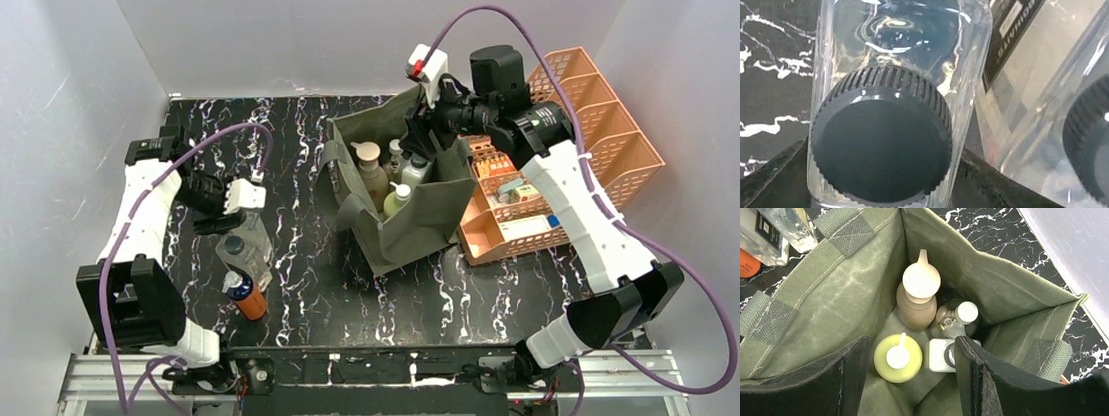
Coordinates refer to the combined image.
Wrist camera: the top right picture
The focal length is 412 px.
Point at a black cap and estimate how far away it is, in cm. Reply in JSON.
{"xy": [884, 132], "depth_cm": 9.6}
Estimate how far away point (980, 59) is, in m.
0.105
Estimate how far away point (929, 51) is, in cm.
10.4
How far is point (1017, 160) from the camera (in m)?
0.120
